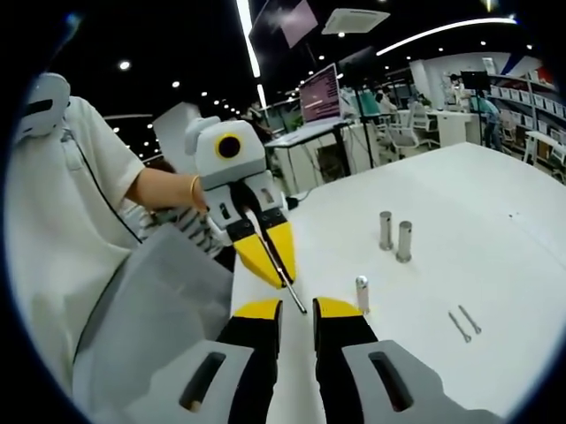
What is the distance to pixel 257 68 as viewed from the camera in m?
3.494

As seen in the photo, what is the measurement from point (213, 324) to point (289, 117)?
548.4 centimetres

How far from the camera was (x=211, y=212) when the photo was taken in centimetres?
16.8

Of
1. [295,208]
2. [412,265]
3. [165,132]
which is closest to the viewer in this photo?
[412,265]

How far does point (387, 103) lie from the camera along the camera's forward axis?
246.7 cm

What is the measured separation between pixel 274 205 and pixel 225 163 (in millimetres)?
67

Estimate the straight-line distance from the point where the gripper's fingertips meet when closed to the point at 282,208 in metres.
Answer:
0.084

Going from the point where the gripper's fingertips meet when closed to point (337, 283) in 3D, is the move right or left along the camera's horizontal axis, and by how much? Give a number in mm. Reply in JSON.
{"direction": "right", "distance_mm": 64}

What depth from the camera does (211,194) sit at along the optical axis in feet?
0.606

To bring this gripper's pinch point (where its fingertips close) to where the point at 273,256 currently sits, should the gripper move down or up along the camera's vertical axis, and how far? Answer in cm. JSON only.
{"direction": "up", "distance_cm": 3.1}

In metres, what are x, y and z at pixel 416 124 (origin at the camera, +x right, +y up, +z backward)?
(2.408, 1.768, -2.727)

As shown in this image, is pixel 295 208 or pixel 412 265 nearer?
pixel 412 265

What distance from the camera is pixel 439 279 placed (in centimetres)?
19.2

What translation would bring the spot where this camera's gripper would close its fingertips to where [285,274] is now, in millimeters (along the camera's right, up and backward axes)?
(-9, 20, -4)

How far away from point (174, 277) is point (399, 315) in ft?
1.077

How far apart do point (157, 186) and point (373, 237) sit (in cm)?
41.4

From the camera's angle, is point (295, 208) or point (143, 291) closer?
point (143, 291)

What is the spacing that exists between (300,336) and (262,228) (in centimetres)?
15.4

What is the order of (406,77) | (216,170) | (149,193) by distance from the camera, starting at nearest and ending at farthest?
(216,170) → (149,193) → (406,77)

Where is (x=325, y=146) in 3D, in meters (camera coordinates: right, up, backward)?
(0.379, 0.778, -1.960)

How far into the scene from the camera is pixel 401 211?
1.175ft

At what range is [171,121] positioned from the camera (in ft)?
10.935

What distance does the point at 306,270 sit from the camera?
0.307 m

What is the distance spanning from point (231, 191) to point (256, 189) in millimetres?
29

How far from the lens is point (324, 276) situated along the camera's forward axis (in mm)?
284

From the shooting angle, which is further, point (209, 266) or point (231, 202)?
point (209, 266)

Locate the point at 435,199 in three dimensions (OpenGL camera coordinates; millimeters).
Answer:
(340, 40, -347)
